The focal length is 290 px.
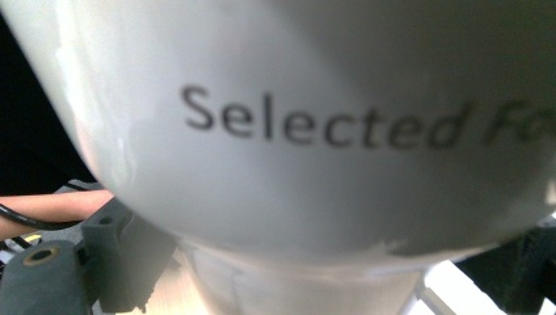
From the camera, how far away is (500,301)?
7.1 cm

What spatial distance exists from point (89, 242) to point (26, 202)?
1.514 feet

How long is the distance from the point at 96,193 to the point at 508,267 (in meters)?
0.482

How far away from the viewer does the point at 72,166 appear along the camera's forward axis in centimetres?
137.1

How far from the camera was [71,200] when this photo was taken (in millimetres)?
411

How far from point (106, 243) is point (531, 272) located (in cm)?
9.9

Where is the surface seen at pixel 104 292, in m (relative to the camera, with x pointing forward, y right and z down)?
(0.072, -0.044, 0.034)

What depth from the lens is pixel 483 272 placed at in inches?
2.92

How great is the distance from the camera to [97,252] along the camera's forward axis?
68 millimetres

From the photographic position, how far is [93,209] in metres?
0.407

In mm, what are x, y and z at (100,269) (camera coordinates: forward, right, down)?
(69, -43, 28)

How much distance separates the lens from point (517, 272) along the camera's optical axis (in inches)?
2.63

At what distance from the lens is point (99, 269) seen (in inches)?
2.72

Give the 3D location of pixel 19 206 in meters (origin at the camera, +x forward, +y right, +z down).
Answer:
(0.401, -0.366, 0.070)

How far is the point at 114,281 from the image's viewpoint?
7.0cm
